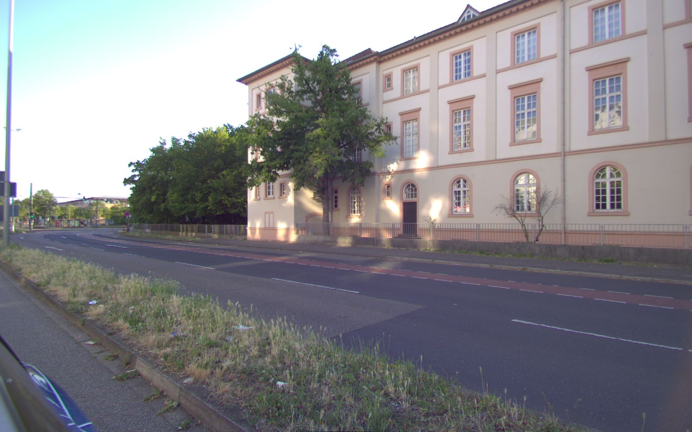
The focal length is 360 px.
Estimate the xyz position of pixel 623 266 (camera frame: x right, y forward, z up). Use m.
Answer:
(9.46, 12.03, -1.70)

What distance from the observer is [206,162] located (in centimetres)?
3599

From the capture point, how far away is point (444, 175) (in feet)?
72.3

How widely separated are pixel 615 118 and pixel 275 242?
2110cm

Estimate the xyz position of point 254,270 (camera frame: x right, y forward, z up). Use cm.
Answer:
(-268, 1122, -171)

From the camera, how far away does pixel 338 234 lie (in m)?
27.4

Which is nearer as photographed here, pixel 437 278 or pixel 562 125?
pixel 437 278

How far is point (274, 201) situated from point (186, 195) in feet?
48.7

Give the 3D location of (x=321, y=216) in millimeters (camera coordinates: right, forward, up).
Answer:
(-1447, 27116, -108)

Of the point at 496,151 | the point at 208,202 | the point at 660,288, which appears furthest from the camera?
the point at 208,202

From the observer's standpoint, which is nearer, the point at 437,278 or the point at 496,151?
the point at 437,278

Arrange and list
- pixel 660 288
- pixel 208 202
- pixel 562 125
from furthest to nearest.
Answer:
pixel 208 202
pixel 562 125
pixel 660 288

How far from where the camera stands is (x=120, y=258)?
1549cm

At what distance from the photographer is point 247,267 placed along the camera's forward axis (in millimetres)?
12168

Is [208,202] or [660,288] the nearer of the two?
[660,288]

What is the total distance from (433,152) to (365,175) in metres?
4.43

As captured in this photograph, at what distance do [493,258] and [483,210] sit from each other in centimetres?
612

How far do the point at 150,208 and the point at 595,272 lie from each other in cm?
4166

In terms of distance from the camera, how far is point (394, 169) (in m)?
24.6

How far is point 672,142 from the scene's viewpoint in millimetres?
15080

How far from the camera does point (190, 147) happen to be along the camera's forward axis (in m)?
34.8

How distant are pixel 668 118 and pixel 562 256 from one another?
768 cm

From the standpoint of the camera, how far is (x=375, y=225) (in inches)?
988
